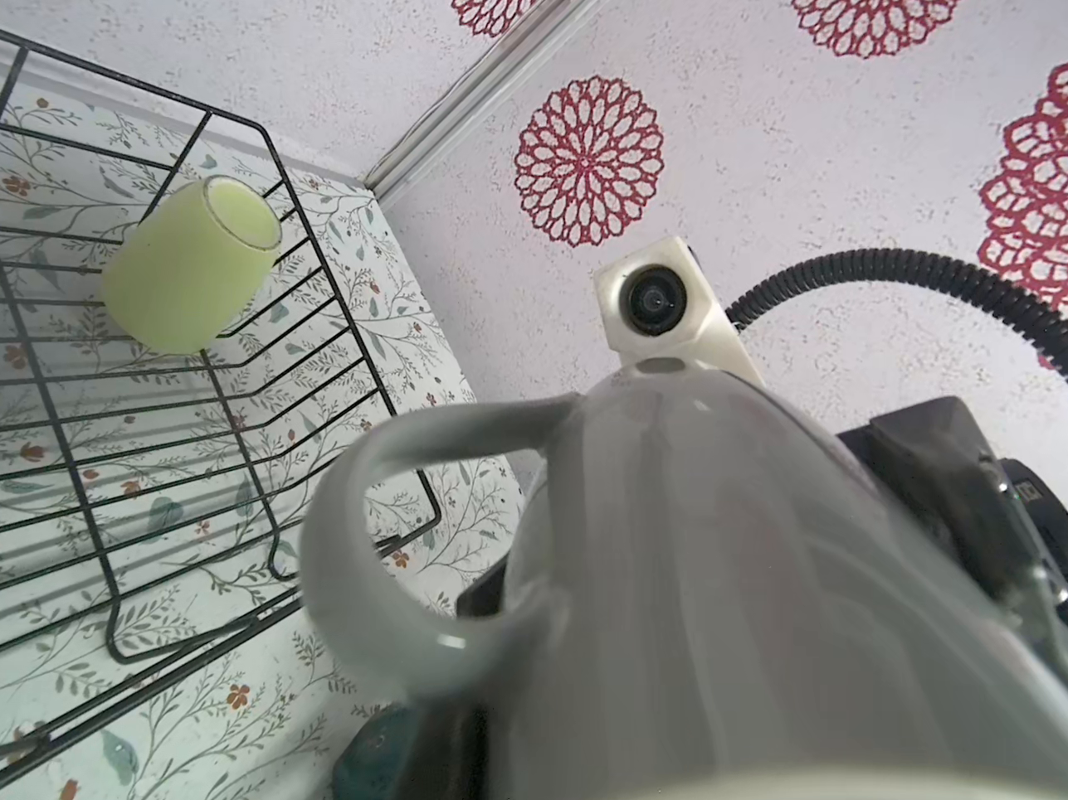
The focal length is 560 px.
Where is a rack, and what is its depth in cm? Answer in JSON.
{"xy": [17, 424], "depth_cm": 32.2}
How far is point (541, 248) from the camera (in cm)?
78.2
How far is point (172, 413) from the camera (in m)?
0.404
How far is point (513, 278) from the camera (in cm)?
80.6
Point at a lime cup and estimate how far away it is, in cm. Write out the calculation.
Location: (191, 258)
Endpoints: (128, 333), (261, 195)
Span in the image = √((261 − 128)² + (333 − 195)²) = 192 px
True span ≈ 12.6 cm
Distance from the camera = focal length × true span ÷ span in the image = 560 × 12.6 ÷ 192 = 36.8 cm
